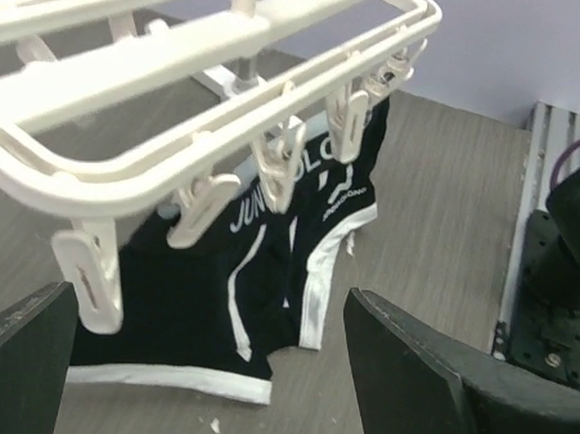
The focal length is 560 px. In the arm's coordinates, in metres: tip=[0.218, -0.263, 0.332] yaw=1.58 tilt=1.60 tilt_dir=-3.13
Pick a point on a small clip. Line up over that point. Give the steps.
Small clip: pixel (85, 245)
Where the gripper would land: below the picture
Gap right in the picture ≈ -0.043 m
Gap up in the picture ≈ 0.041 m
Picture right, in the arm's axes = (cos(yaw), sin(yaw)) = (cos(1.58), sin(1.58)) = (-0.009, 1.000)
Picture up, in the arm's axes = (-sin(yaw), cos(yaw)) = (-1.000, -0.009)
Move = gap right × picture right + gap up × picture up = -0.043 × (-0.009, 1.000) + 0.041 × (-1.000, -0.009) = (-0.041, -0.043) m
Target = tip + move = (0.218, -0.263) + (-0.041, -0.043) = (0.177, -0.306) m
Distance to move = √((-0.041)² + (-0.043)²) = 0.059 m
Lined up already (within 0.02 m)? 0.059 ≥ 0.02, so no
